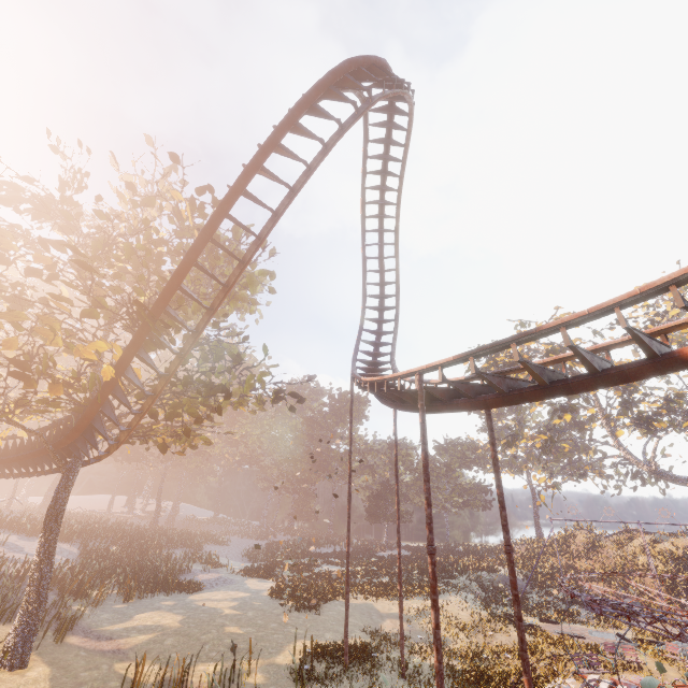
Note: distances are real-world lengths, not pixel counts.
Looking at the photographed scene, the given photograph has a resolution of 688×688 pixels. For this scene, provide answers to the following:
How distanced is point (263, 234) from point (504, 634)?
23974 millimetres

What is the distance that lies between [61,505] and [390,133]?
21.9 metres

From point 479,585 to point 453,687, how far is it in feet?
69.1

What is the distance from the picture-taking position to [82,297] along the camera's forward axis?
4497 cm

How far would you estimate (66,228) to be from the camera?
1334cm

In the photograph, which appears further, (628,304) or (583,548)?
(583,548)

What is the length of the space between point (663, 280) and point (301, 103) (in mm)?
10400

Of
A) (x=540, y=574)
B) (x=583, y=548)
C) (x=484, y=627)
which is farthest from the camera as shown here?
(x=583, y=548)

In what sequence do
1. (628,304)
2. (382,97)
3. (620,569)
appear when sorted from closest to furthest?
(628,304) → (382,97) → (620,569)

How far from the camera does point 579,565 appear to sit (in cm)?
3612

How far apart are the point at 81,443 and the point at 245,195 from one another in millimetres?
11440

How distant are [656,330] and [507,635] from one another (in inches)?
795

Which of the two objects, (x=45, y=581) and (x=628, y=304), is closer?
(x=628, y=304)

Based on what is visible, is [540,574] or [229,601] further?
[540,574]

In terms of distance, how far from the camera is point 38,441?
16.5 m

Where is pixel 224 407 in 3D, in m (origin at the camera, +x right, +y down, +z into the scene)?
(-6.79, 3.62, 19.48)

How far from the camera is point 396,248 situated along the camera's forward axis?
842 inches

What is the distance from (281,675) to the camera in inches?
485

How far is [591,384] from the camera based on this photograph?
21.1 ft

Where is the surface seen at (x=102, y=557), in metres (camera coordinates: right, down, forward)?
(-19.02, 16.82, 27.11)

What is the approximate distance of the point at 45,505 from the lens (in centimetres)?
4841

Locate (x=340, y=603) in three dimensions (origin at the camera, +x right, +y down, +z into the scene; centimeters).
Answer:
(-24, 1634, 2166)

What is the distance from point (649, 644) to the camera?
18922 mm
